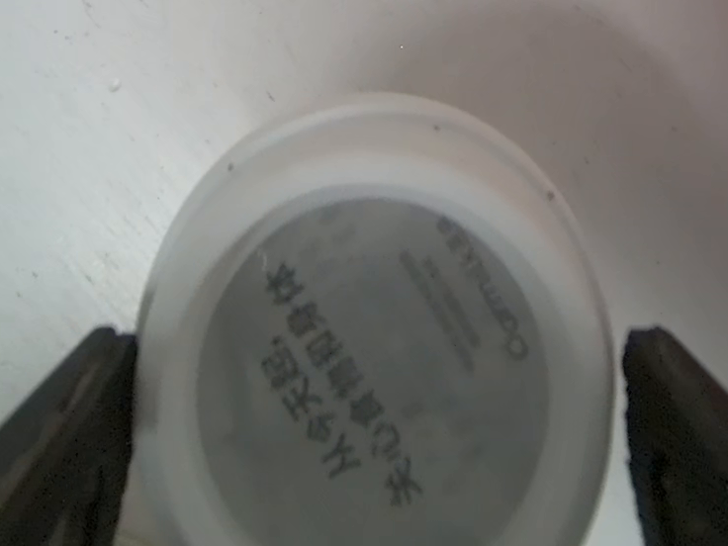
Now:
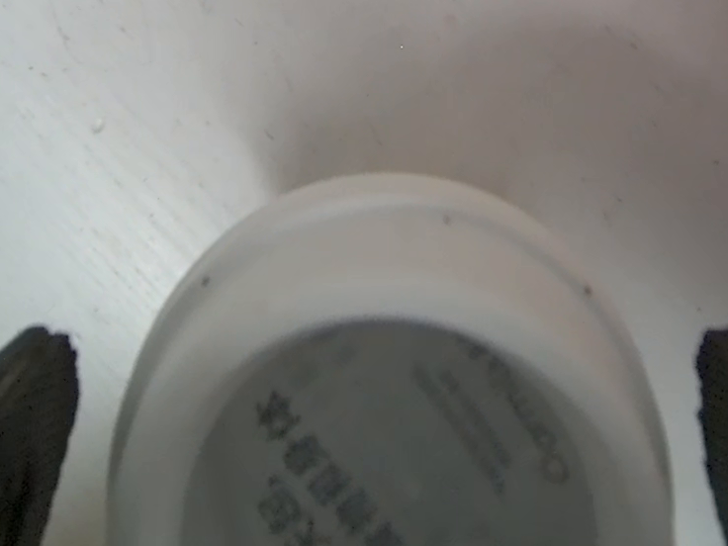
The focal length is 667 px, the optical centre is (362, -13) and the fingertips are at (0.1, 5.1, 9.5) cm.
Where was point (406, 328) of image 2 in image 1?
[399, 208]
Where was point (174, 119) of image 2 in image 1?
[184, 80]
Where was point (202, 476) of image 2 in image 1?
[214, 335]
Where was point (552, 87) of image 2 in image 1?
[528, 60]
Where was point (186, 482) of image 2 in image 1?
[201, 343]
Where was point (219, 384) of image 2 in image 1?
[231, 245]
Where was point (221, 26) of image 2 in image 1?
out of view
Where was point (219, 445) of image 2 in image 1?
[230, 307]
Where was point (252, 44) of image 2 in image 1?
[257, 14]
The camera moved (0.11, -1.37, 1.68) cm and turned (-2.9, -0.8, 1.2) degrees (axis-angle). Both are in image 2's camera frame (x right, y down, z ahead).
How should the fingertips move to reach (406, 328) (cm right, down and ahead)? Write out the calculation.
Match in image 1: (399, 208)
Lens distortion: small
With the camera's turn undone = (399, 208) rotated by (2.9, 0.8, -1.2) degrees = (412, 170)
Parallax in y = 170 - 328 = -158 px
Pixels from centre = 170 - (-13) = 183 px
Depth = (focal length * move down - pixels from centre * move ahead) / parallax = (667 * (-1.37) - 183 * 1.68) / (-158) = (-913.79 - 307.44) / (-158) = -1221.23 / (-158) = 7.7 cm
Right of the camera: about 0.5 cm
Down from the camera: about 3.7 cm
Offset = (right, down, depth) - fingertips = (0.5, 3.7, 7.7) - (0.1, 5.1, 9.5) = (0.4, -1.4, -1.8) cm
Would closing now pinch that exact spot? no
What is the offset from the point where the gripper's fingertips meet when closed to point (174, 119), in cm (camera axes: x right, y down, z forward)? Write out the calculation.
Match in image 1: (184, 80)
Lens distortion: small
With the camera's turn undone = (184, 80) rotated by (2.9, 0.8, -1.2) degrees = (197, 49)
Parallax in y = 49 - 119 = -70 px
Pixels from centre = 49 - (-13) = 62 px
Depth = (focal length * move down - pixels from centre * move ahead) / parallax = (667 * (-1.37) - 62 * 1.68) / (-70) = (-913.79 - 104.16) / (-70) = -1017.95 / (-70) = 14.5 cm
Right of the camera: about -4.1 cm
Down from the camera: about 2.7 cm
Offset = (right, down, depth) - fingertips = (-4.1, 2.7, 14.5) - (0.1, 5.1, 9.5) = (-4.2, -2.4, 5.0) cm
Would closing now pinch that exact spot? no
